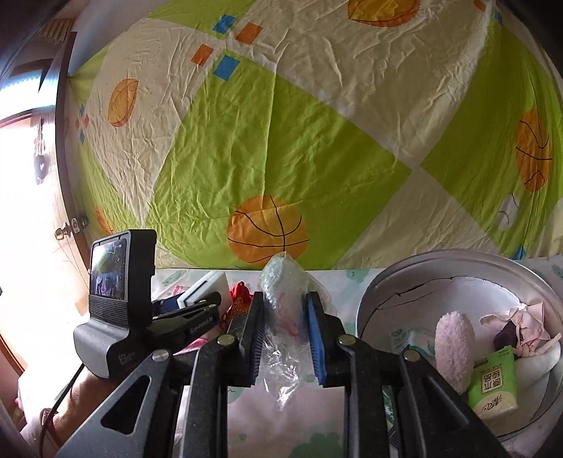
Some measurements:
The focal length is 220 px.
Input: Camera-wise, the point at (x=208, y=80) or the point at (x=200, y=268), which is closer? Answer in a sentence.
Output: In the comparison between the point at (x=208, y=80) and the point at (x=200, y=268), the closer to the camera is the point at (x=208, y=80).
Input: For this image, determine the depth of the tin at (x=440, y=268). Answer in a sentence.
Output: The camera is separated from the tin at (x=440, y=268) by 25.3 cm.
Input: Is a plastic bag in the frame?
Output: Yes
